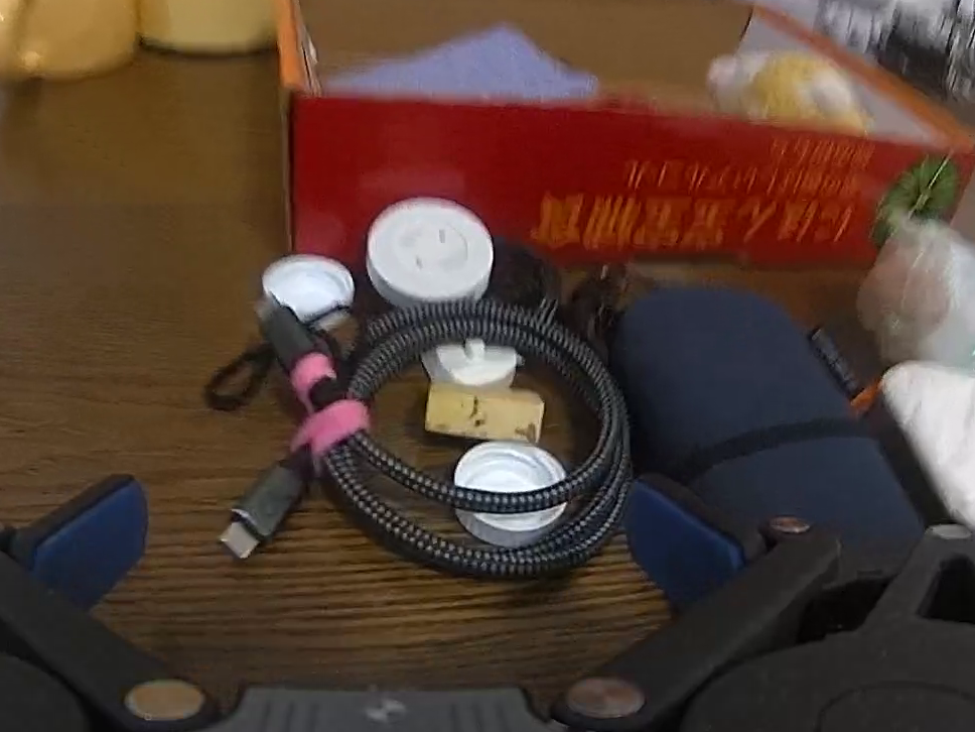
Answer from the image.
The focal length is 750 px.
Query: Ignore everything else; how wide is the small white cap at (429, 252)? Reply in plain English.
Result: About 41 millimeters, judging by the image.
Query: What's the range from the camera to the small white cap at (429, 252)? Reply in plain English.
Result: 241 millimeters, roughly.
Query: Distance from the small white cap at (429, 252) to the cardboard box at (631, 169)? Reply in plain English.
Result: Looks like 83 millimeters.
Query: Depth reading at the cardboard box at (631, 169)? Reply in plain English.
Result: Maybe 260 millimeters.
